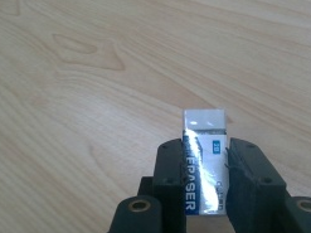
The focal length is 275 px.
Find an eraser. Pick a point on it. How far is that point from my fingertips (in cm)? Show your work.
Where the fingertips would meet: at (203, 161), depth: about 11.2 cm
Eraser: at (205, 165), depth: about 9.2 cm
Forward = object depth - fingertip depth = 9.2 - 11.2 = -2.0 cm
Right of the fingertips: about -0.1 cm
Down from the fingertips: about 0.0 cm
Distance = sqrt(forward^2 + right^2 + down^2) = sqrt((-2.0)^2 + (-0.1)^2 + 0.0^2) = 2.0 cm
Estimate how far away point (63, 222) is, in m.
0.129
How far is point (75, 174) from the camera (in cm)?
13.9
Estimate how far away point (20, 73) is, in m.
0.170
